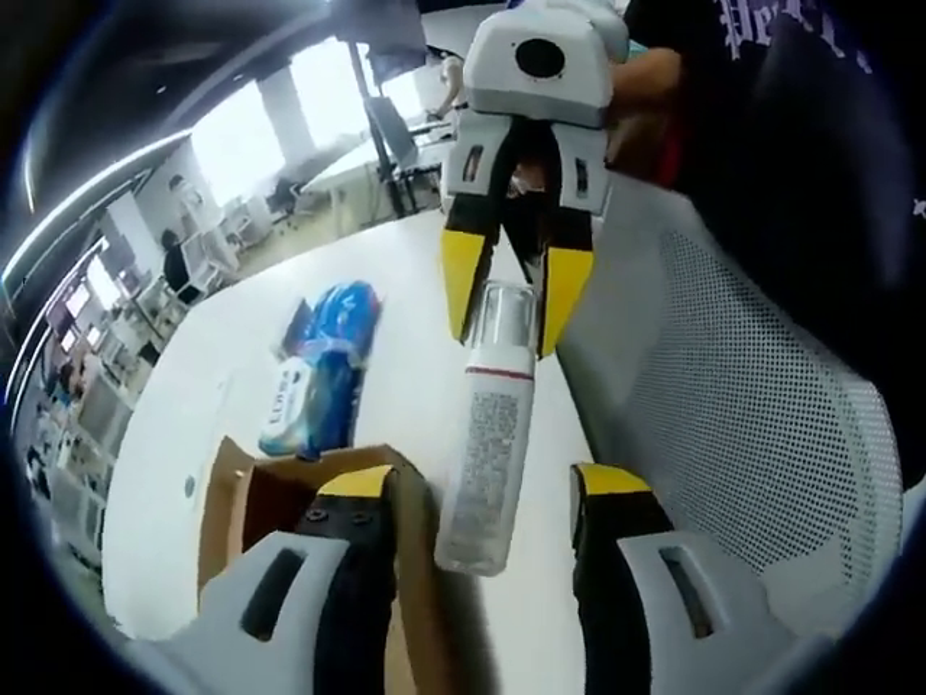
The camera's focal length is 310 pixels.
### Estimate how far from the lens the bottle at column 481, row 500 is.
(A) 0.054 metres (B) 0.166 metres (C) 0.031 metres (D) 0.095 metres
D

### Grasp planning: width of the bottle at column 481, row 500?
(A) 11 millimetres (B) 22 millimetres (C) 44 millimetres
B

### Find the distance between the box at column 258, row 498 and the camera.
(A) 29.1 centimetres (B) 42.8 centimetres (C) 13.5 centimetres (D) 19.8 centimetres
D

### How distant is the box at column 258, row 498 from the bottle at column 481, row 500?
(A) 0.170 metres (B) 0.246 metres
B

